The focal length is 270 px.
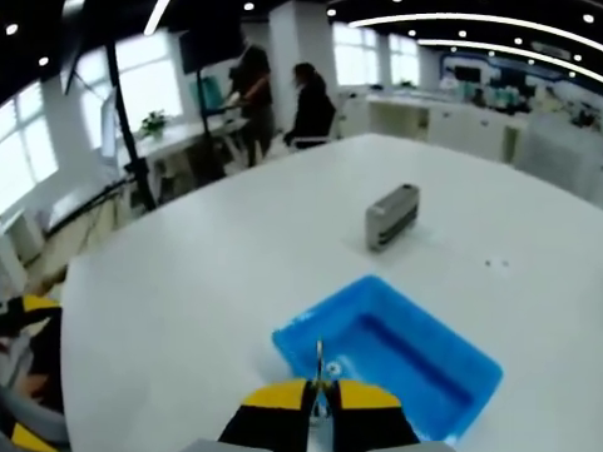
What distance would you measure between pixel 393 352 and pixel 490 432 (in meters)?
0.136

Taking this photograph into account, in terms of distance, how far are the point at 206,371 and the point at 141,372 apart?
92mm

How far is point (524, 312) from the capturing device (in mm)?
235

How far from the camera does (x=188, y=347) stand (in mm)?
272

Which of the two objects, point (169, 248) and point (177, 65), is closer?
point (169, 248)

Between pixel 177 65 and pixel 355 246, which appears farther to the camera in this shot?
pixel 177 65

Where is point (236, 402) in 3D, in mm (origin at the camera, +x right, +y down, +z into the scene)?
(-66, 167, 209)

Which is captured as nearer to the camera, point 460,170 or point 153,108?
point 460,170

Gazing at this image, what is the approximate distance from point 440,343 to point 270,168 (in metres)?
0.679

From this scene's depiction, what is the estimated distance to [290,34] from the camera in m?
2.909

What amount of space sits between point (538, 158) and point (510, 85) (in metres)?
3.987

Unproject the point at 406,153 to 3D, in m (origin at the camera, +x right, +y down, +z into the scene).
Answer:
(0.332, -0.238, 0.785)

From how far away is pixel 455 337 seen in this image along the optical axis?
18.5cm

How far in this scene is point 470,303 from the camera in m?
0.270

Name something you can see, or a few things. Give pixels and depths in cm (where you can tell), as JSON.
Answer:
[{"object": "container", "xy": [398, 362], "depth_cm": 22.4}, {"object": "tweezers", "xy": [317, 367]}]

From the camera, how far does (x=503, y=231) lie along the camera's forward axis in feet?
1.256

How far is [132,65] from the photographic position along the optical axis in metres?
2.675

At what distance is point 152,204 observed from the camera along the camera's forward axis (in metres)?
0.790
